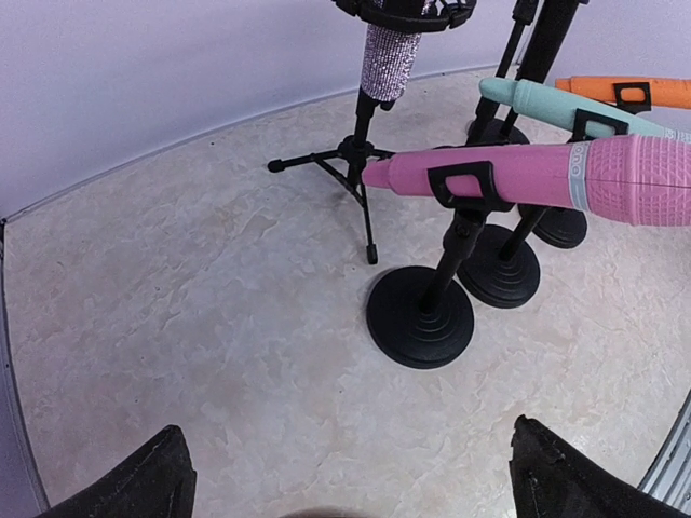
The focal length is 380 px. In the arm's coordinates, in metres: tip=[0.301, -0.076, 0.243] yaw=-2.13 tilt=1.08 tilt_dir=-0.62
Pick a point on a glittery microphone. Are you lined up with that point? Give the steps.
Glittery microphone: pixel (390, 49)
Spot straight below the gripper: (322, 481)
Gap right in the image ≈ 0.032 m
Gap up in the image ≈ 0.239 m
Image right, in the arm's axes = (cos(yaw), sin(yaw)) = (cos(-2.13), sin(-2.13)) = (-0.531, -0.848)
Image up, in the arm's axes = (-sin(yaw), cos(yaw)) = (0.848, -0.531)
Move = gap right × image right + gap up × image up = 0.032 × (-0.531, -0.848) + 0.239 × (0.848, -0.531) = (0.186, -0.154) m
Target = tip + move = (0.301, -0.076) + (0.186, -0.154) = (0.487, -0.230) m
Distance to move = √(0.186² + (-0.154)²) = 0.241 m
Lined up (within 0.02 m)? 0.241 ≥ 0.02, so no
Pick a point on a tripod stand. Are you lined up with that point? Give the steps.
Tripod stand: pixel (353, 150)
Spot straight below the gripper: (322, 481)
Gap right in the image ≈ 0.027 m
Gap up in the image ≈ 0.320 m
Image right, in the arm's axes = (cos(yaw), sin(yaw)) = (cos(-2.13), sin(-2.13)) = (-0.531, -0.848)
Image up, in the arm's axes = (-sin(yaw), cos(yaw)) = (0.848, -0.531)
Move = gap right × image right + gap up × image up = 0.027 × (-0.531, -0.848) + 0.320 × (0.848, -0.531) = (0.257, -0.193) m
Target = tip + move = (0.301, -0.076) + (0.257, -0.193) = (0.558, -0.269) m
Distance to move = √(0.257² + (-0.193)²) = 0.321 m
Lined up (within 0.02 m)? 0.321 ≥ 0.02, so no
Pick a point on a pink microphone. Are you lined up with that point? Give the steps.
Pink microphone: pixel (632, 178)
Spot straight below the gripper: (322, 481)
Gap right in the image ≈ 0.122 m
Gap up in the image ≈ 0.089 m
Image right, in the arm's axes = (cos(yaw), sin(yaw)) = (cos(-2.13), sin(-2.13)) = (-0.531, -0.848)
Image up, in the arm's axes = (-sin(yaw), cos(yaw)) = (0.848, -0.531)
Move = gap right × image right + gap up × image up = 0.122 × (-0.531, -0.848) + 0.089 × (0.848, -0.531) = (0.011, -0.151) m
Target = tip + move = (0.301, -0.076) + (0.011, -0.151) = (0.312, -0.227) m
Distance to move = √(0.011² + (-0.151)²) = 0.151 m
Lined up (within 0.02 m)? 0.151 ≥ 0.02, so no
